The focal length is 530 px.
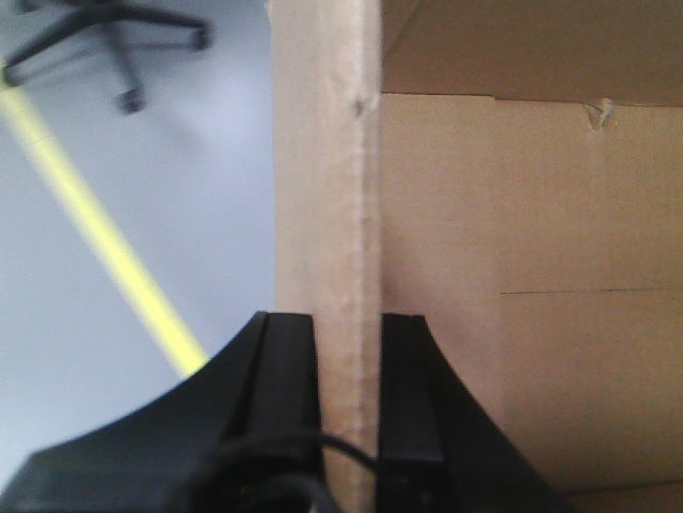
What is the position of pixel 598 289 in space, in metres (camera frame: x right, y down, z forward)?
(0.176, 0.037, 0.346)

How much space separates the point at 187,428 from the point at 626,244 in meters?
0.358

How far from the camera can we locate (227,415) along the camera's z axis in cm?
7.3

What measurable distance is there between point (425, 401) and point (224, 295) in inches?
48.81

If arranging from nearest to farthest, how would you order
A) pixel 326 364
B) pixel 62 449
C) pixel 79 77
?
1. pixel 62 449
2. pixel 326 364
3. pixel 79 77

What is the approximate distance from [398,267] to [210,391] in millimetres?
251

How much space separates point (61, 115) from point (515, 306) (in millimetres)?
1367

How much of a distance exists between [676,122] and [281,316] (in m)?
0.334

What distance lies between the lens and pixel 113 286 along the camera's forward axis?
1259mm

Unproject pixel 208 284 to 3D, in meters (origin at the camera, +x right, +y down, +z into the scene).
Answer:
(-0.261, 0.114, 1.155)

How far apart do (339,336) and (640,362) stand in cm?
32.7

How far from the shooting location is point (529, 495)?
0.063 metres

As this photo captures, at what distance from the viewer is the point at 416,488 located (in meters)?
0.072

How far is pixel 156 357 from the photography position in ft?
4.119

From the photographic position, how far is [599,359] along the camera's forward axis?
338 mm

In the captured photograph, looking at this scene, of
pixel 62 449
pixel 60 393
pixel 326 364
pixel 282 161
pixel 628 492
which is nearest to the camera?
pixel 62 449

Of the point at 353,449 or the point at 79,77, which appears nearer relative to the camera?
the point at 353,449

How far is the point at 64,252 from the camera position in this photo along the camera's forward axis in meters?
1.159

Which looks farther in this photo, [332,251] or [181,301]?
[181,301]

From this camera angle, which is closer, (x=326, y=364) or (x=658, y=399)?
(x=326, y=364)

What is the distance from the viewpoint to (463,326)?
0.326 meters

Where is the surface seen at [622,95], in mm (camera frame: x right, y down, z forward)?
(192, -89, 347)

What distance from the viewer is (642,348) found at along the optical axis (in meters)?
0.344
